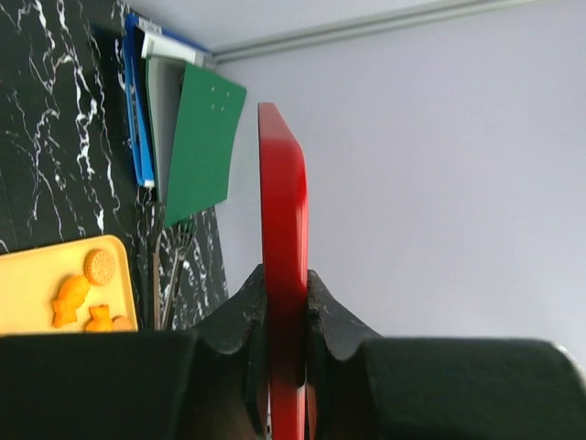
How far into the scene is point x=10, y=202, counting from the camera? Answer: about 37.3 cm
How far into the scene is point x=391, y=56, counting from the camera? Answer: about 79.1 cm
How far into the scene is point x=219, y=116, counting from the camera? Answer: about 75.2 cm
